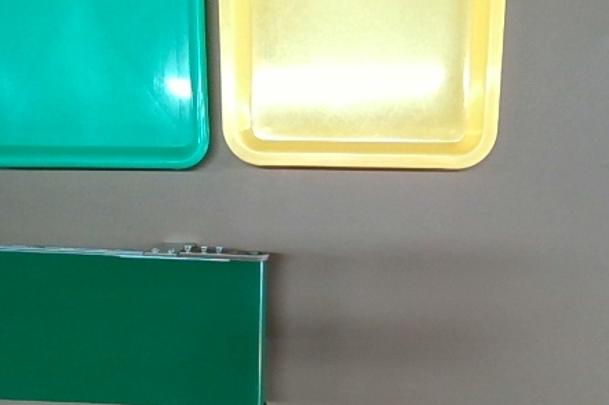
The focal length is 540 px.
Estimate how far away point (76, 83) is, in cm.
52.7
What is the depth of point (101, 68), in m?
0.524
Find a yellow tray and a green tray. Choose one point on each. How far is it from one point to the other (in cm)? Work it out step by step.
Yellow tray: at (363, 32), depth ≈ 51.8 cm
Green tray: at (72, 30), depth ≈ 51.8 cm
Gap in the image plane ≈ 28.5 cm
Depth gap = 51.8 - 51.8 = 0.0 cm
Distance = sqrt(gap in the image plane^2 + depth gap^2) = sqrt(28.5^2 + 0.0^2) = 28.5 cm
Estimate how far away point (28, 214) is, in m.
0.552
